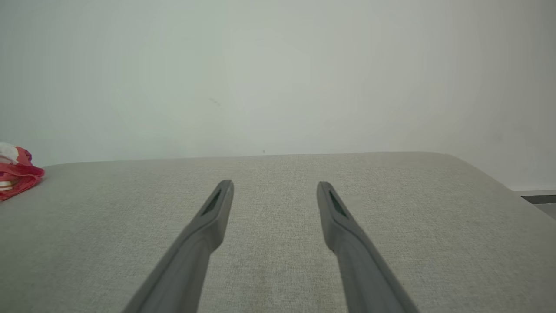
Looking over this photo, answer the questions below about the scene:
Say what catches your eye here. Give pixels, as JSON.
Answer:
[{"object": "garment", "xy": [15, 174]}]

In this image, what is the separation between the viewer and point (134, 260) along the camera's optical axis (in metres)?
0.21

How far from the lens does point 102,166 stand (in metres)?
0.46

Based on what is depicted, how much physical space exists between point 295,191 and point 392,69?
0.48 meters

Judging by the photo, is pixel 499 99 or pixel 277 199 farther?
pixel 499 99

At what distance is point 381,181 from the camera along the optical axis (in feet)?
1.06

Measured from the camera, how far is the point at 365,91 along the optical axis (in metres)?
0.60

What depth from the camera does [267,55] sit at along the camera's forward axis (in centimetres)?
58.3

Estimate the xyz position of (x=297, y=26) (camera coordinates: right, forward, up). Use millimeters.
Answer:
(57, 544, 336)

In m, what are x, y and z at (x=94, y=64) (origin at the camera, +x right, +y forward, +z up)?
(-0.558, 0.638, 0.283)

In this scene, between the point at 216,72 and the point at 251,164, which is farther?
the point at 216,72

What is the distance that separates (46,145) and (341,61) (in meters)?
1.11

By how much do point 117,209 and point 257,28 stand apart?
20.32 inches

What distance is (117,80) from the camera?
2.145 feet

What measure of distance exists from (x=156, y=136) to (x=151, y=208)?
52.3 centimetres

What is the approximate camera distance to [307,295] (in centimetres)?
17.7

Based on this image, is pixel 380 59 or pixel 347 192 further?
pixel 380 59

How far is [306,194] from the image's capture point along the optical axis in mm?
298
